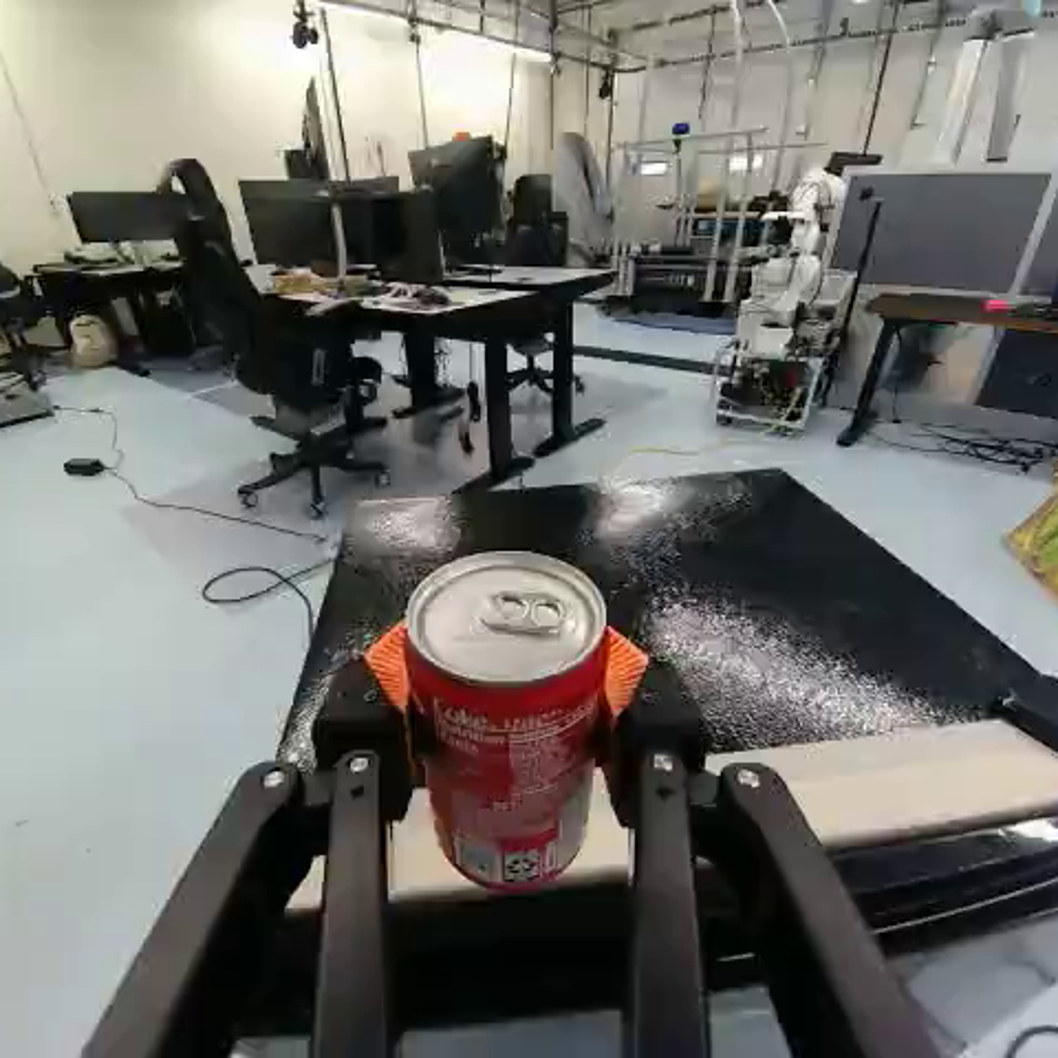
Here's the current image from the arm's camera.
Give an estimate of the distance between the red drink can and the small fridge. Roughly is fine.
30 cm
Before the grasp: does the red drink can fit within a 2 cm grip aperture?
no
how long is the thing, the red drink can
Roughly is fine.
11 cm
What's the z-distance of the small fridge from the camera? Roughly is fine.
39 cm
